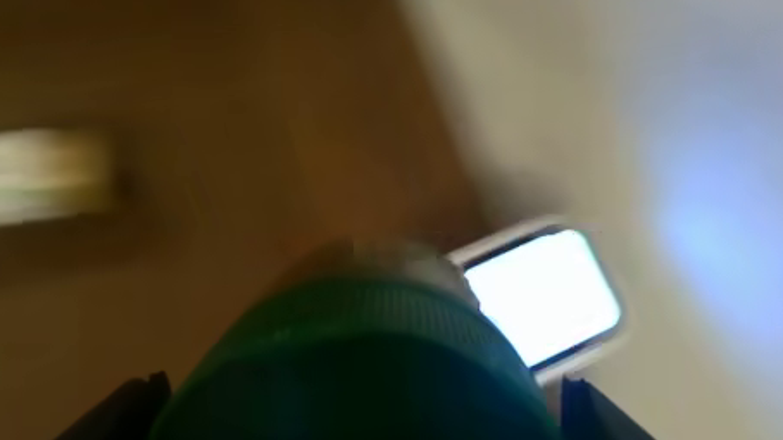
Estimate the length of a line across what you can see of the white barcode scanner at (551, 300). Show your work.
Real size: about 8.8 cm
Opposite edges: (506, 228), (589, 361)
Size in the image = sqrt((589 - 506)^2 + (361 - 228)^2) = 157 px
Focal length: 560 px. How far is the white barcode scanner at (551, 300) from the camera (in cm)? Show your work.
Distance from the camera = focal length * real size / size in the image = 560 * 8.8 / 157 = 31.4 cm
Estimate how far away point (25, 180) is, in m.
0.284
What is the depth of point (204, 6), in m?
0.403
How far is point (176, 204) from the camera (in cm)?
35.1
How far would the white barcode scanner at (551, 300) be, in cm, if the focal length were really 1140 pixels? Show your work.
Distance from the camera = focal length * real size / size in the image = 1140 * 8.8 / 157 = 63.9 cm
